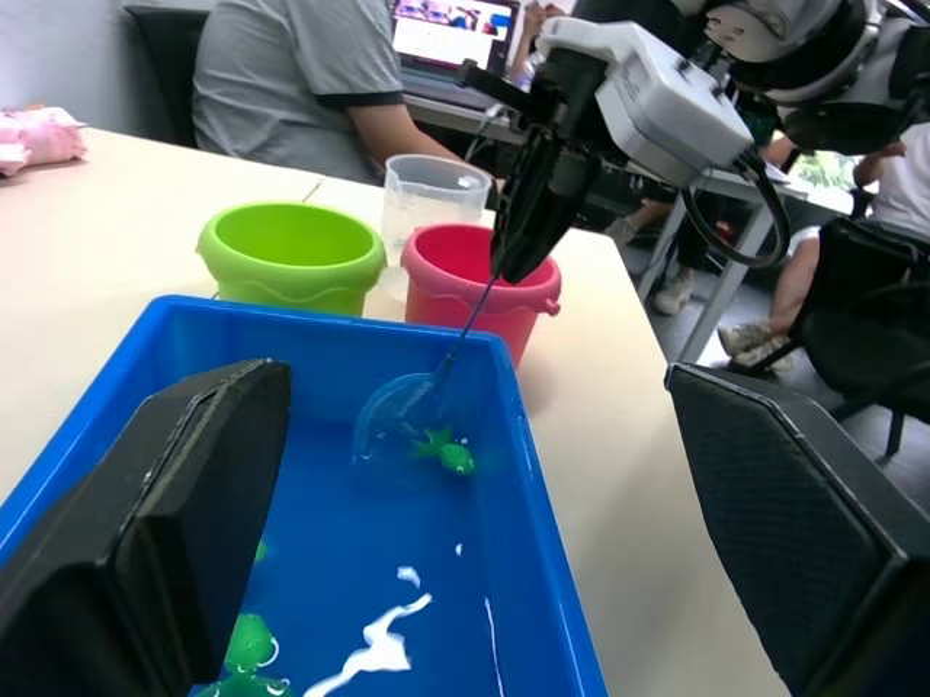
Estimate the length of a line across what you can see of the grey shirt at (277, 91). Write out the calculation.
Actual size ≈ 32.8 cm
Edges: (195, 91), (401, 91)
Size in the image = 401 − 195 = 206 px
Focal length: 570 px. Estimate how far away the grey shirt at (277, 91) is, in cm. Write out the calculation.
Depth = focal length × actual size / size in the image = 570 × 32.8 / 206 = 90.8 cm
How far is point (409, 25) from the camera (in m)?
1.289
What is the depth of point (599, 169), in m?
0.257
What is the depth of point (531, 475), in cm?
23.9
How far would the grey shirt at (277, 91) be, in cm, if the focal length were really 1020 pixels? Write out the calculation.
Depth = focal length × actual size / size in the image = 1020 × 32.8 / 206 = 162.4 cm
